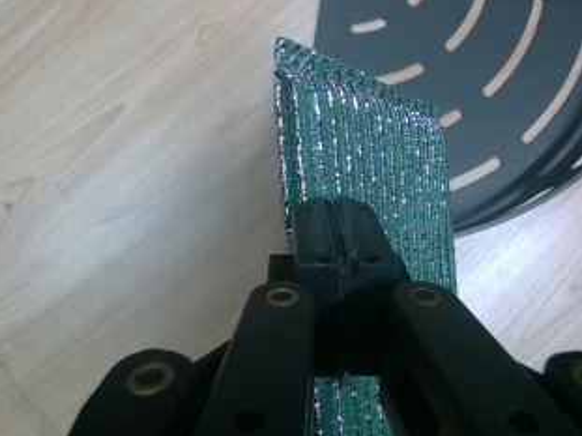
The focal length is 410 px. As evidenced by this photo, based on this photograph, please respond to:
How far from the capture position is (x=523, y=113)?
26.8 centimetres

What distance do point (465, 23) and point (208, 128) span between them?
0.618 feet

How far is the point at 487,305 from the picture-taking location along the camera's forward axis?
0.25m

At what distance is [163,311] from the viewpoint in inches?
9.52

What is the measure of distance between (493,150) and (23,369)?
1.041 ft

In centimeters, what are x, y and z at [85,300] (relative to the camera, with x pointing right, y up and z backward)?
(-12.2, -4.9, -24.1)

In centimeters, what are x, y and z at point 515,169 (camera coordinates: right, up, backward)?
(14.6, 3.2, -26.2)

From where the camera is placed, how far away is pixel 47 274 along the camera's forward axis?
9.53 inches

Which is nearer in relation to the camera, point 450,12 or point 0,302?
point 0,302

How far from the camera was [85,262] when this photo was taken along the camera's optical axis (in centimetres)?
24.4

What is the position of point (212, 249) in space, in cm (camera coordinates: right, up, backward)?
(-4.8, -1.9, -24.8)

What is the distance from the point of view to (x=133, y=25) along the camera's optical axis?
26.7 centimetres

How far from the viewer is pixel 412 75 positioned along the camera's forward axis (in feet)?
0.88

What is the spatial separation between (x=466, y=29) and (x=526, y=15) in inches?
1.75

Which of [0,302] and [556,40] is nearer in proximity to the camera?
[0,302]

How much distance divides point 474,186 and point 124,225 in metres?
0.22

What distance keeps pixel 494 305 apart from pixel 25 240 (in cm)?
29.1

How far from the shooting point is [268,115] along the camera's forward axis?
26.2 cm

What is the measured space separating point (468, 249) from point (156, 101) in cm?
22.0

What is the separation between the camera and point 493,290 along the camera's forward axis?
0.827 ft
